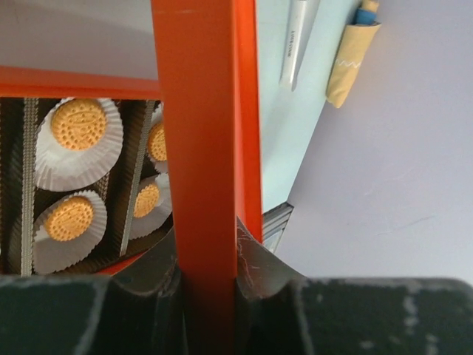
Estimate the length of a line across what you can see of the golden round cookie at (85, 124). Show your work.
Real size ≈ 4.9 cm
Edge pixels: (51, 124), (106, 124)
Apparent size = 106 − 51 = 55 px
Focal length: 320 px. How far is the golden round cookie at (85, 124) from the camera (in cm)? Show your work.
Distance from the camera = focal length × real size / apparent size = 320 × 4.9 / 55 = 28.5 cm
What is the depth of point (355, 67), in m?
0.650
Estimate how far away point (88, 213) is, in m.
0.333
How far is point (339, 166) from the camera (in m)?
0.812
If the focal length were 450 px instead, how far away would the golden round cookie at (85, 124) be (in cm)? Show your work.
Distance from the camera = focal length × real size / apparent size = 450 × 4.9 / 55 = 40.1 cm
